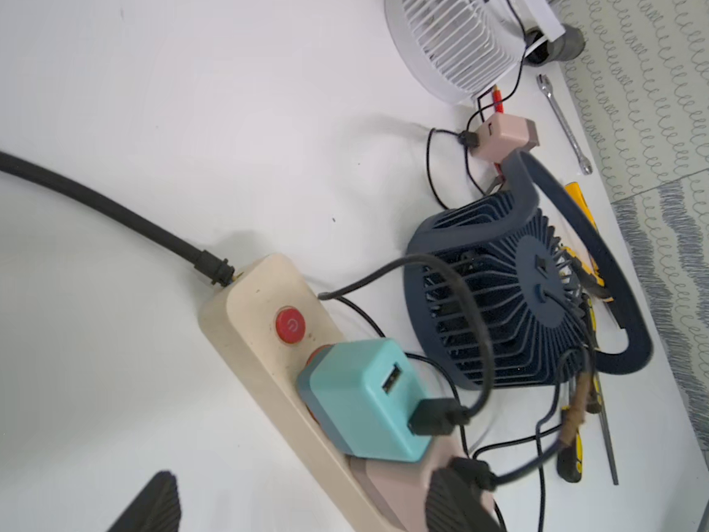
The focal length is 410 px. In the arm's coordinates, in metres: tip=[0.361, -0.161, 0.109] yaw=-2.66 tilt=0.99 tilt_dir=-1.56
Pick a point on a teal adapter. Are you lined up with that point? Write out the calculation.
Teal adapter: pixel (358, 384)
Where the gripper would land if it went straight down: (168, 465)
Gap right in the image ≈ 0.043 m
Gap up in the image ≈ 0.027 m
Image right, in the arm's axes = (cos(yaw), sin(yaw)) = (cos(-2.66), sin(-2.66)) = (-0.886, -0.463)
Image up, in the arm's axes = (-sin(yaw), cos(yaw)) = (0.463, -0.886)
Move = gap right × image right + gap up × image up = 0.043 × (-0.886, -0.463) + 0.027 × (0.463, -0.886) = (-0.026, -0.044) m
Target = tip + move = (0.361, -0.161) + (-0.026, -0.044) = (0.335, -0.205) m
Distance to move = √((-0.026)² + (-0.044)²) = 0.051 m
Lined up (within 0.02 m)? 0.051 ≥ 0.02, so no
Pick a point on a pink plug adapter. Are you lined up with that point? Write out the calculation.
Pink plug adapter: pixel (505, 134)
Where the gripper would land if it went straight down: (168, 465)
Gap right in the image ≈ 0.267 m
Gap up in the image ≈ 0.247 m
Image right, in the arm's axes = (cos(yaw), sin(yaw)) = (cos(-2.66), sin(-2.66)) = (-0.886, -0.463)
Image up, in the arm's axes = (-sin(yaw), cos(yaw)) = (0.463, -0.886)
Move = gap right × image right + gap up × image up = 0.267 × (-0.886, -0.463) + 0.247 × (0.463, -0.886) = (-0.122, -0.342) m
Target = tip + move = (0.361, -0.161) + (-0.122, -0.342) = (0.239, -0.503) m
Distance to move = √((-0.122)² + (-0.342)²) = 0.363 m
Lined up (within 0.02 m)? 0.363 ≥ 0.02, so no
